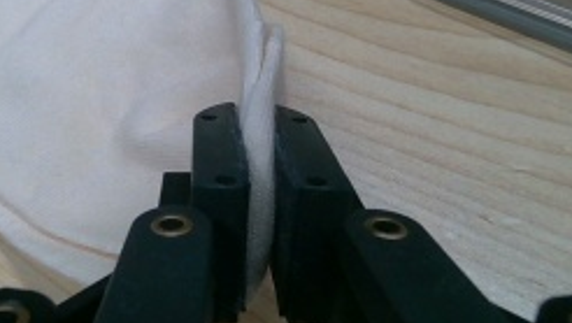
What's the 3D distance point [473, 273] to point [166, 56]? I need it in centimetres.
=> approx 9 cm
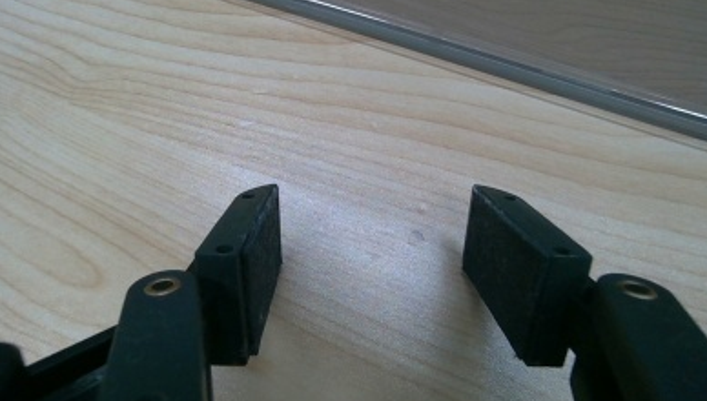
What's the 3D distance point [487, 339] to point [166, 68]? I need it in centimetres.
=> approx 14 cm
